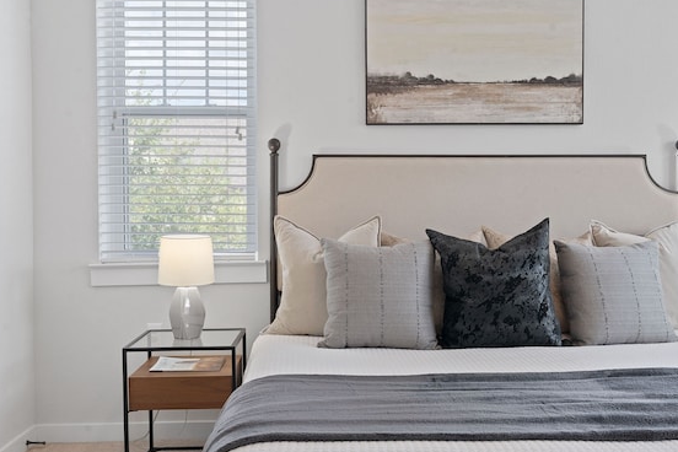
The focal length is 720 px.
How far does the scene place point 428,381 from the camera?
84.2 inches

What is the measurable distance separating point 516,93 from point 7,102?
2.32 m

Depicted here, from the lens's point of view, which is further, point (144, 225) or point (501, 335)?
point (144, 225)

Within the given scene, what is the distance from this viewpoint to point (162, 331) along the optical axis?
325cm

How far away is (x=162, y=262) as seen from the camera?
123 inches

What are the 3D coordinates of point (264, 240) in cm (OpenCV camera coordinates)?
(-36, 7, 350)

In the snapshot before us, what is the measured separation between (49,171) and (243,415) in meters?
2.09

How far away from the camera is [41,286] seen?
3460 millimetres

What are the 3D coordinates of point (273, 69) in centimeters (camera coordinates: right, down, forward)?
(-31, -75, 347)

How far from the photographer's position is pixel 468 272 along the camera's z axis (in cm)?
279

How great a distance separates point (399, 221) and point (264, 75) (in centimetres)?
95

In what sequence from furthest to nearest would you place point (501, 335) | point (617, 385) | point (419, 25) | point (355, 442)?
point (419, 25) > point (501, 335) > point (617, 385) > point (355, 442)

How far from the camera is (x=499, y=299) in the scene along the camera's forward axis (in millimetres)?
2741

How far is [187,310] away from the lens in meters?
3.10

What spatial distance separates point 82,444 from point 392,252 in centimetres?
180

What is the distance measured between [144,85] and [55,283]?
3.39ft

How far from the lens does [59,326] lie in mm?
3462

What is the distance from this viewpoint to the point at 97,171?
11.4ft

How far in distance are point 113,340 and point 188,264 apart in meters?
0.70

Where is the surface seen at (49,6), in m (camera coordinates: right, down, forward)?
(-1.36, -1.03, 3.43)

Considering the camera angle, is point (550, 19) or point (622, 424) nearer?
point (622, 424)

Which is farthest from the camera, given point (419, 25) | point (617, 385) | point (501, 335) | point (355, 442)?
point (419, 25)

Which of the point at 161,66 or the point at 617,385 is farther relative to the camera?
the point at 161,66
